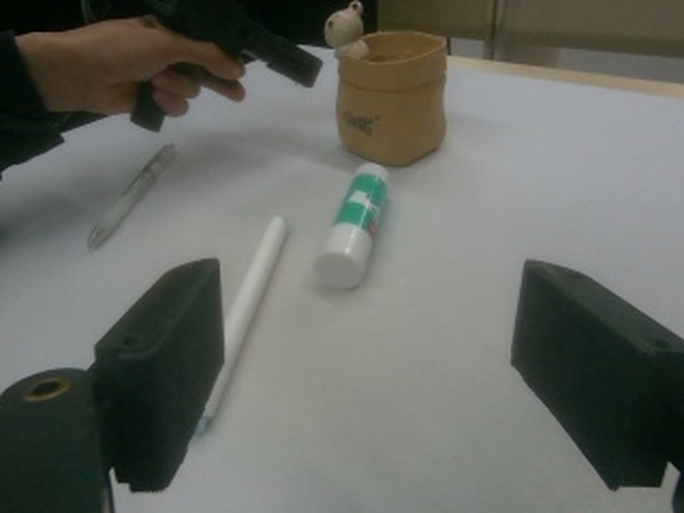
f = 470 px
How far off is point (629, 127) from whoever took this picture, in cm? 36.2 cm.
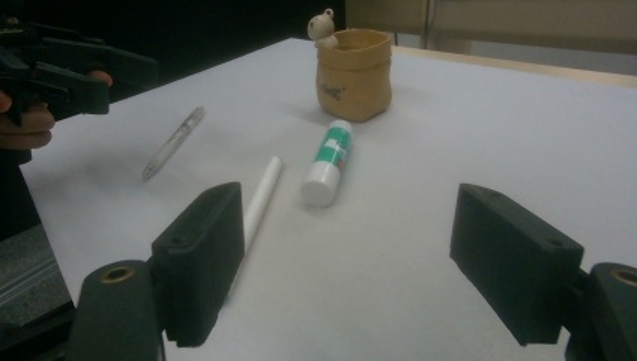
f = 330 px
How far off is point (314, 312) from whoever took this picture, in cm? 18.2 cm.
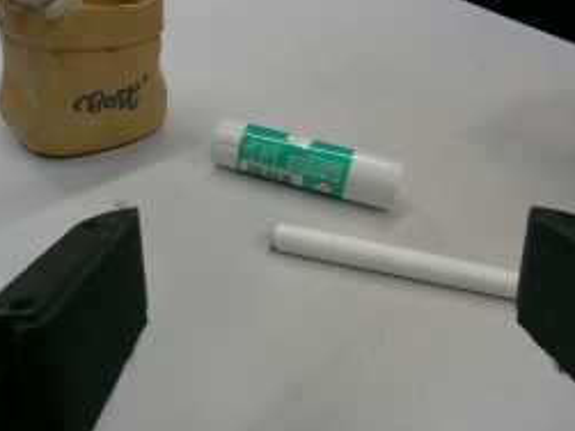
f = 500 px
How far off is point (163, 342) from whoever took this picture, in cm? 18.5 cm.
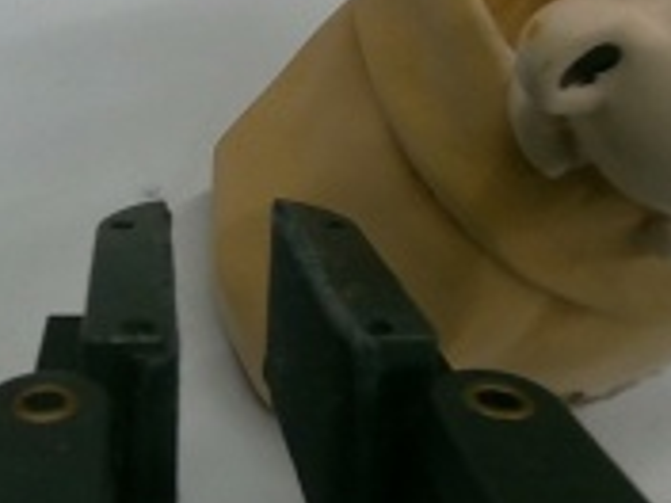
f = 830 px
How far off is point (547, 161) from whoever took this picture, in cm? 9.1 cm.
